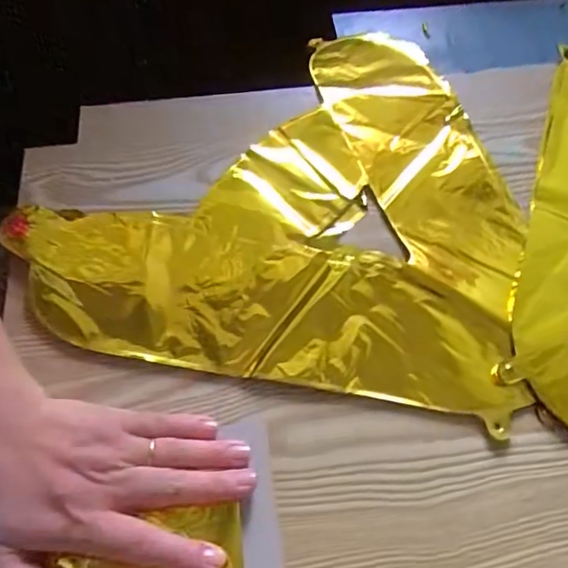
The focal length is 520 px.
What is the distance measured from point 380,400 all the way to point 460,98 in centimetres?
28.2

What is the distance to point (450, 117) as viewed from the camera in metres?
0.45

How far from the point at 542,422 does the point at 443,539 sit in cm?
9.9

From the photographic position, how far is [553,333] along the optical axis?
0.36 meters

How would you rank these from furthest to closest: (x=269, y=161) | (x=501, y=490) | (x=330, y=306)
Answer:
(x=269, y=161)
(x=330, y=306)
(x=501, y=490)

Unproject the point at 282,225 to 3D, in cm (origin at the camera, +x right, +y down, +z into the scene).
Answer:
(-0.1, -4.6, 40.5)

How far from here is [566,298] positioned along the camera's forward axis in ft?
1.23

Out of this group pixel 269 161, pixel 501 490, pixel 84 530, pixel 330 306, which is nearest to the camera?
pixel 84 530

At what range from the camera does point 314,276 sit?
0.39 meters

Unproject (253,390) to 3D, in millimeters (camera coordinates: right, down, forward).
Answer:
(-20, 70, 354)

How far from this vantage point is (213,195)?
42.1 cm

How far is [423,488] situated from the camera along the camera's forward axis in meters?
0.33

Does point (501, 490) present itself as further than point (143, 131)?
No

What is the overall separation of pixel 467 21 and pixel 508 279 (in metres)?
0.32

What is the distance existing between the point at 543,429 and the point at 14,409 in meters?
0.33

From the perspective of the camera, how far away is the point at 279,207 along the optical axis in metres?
0.41

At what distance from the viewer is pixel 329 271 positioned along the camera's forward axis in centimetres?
38.7

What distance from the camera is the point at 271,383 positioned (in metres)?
0.35

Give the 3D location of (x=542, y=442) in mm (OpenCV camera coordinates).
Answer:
(166, 102, 337)

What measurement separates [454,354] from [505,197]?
0.471 feet

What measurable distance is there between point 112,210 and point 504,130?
0.34m

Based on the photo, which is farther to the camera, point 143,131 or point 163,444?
point 143,131

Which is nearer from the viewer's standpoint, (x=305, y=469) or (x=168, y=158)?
(x=305, y=469)
